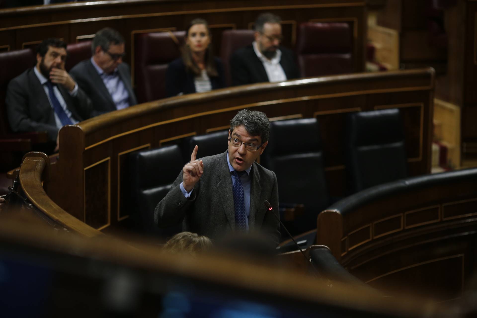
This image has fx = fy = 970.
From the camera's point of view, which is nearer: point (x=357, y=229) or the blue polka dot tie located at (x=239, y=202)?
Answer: the blue polka dot tie located at (x=239, y=202)
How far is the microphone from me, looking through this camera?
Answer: 3.82 m
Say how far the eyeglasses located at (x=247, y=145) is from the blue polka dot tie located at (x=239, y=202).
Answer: 0.25 m
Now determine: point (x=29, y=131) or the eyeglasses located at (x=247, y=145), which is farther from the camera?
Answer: point (x=29, y=131)
